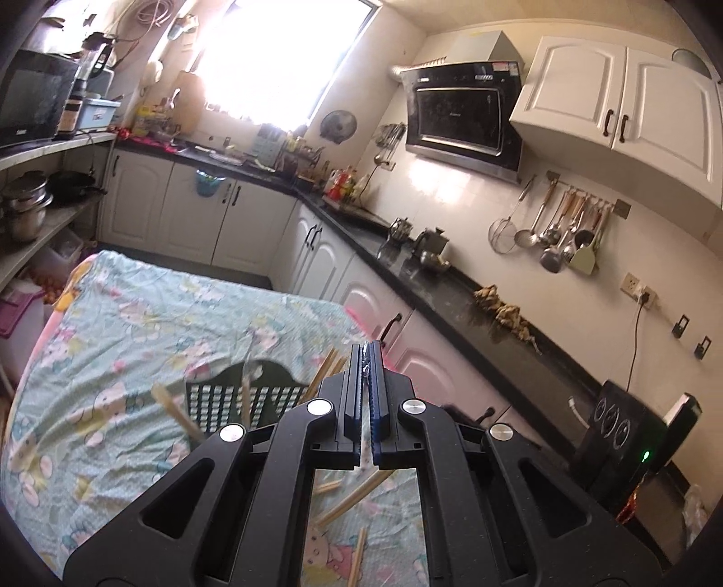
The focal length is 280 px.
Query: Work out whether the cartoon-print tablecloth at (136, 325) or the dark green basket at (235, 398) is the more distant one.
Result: cartoon-print tablecloth
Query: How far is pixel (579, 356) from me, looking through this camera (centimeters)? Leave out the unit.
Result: 79.4
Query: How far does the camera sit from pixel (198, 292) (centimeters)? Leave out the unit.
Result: 58.4
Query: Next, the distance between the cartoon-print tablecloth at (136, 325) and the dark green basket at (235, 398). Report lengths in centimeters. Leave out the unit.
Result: 29.2
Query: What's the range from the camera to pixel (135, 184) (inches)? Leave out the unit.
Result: 44.1
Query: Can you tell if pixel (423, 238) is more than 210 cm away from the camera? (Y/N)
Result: N
